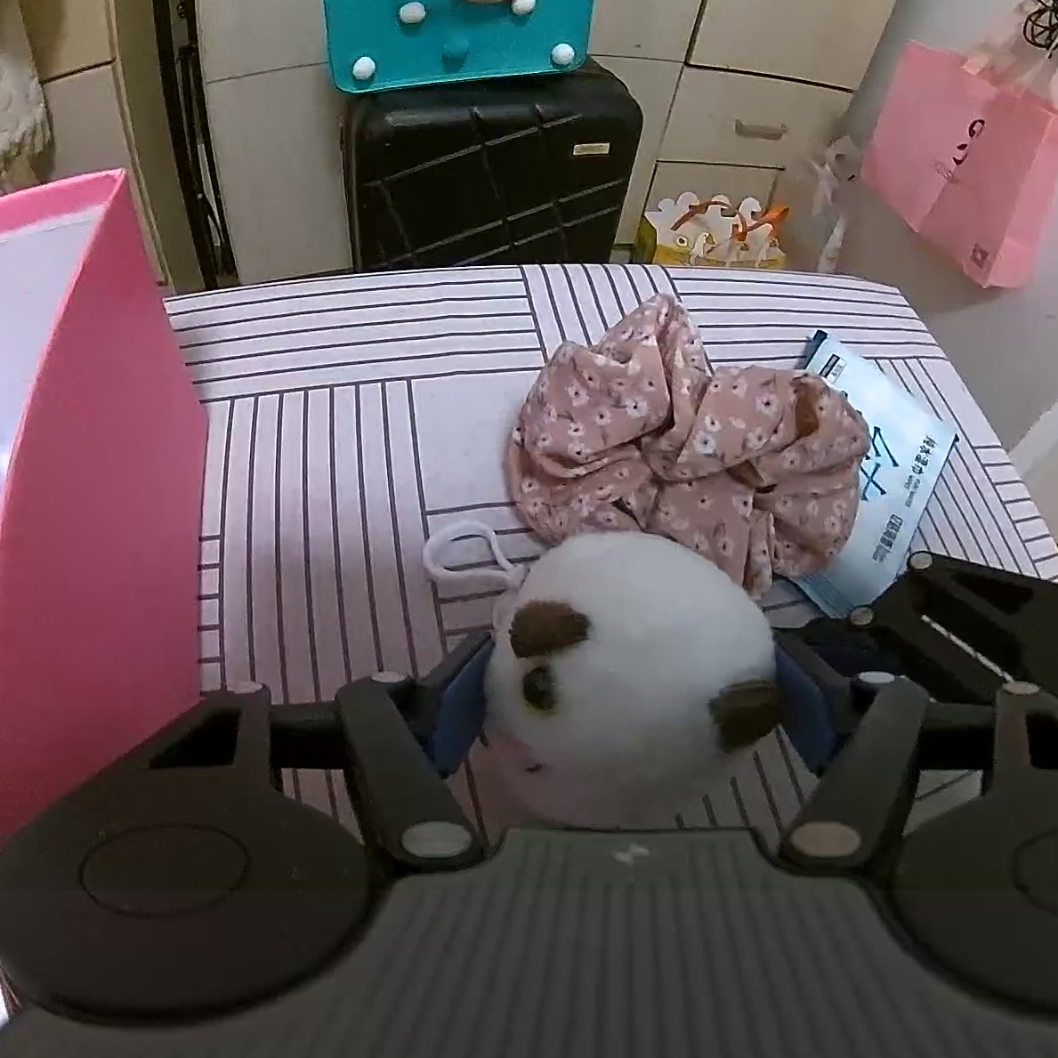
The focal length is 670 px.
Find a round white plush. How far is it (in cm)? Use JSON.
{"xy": [626, 744], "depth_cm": 12.0}
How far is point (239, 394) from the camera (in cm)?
21.6
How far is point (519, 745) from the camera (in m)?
0.127
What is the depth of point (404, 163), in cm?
62.9
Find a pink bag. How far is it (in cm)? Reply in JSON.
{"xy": [973, 133], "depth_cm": 68.9}
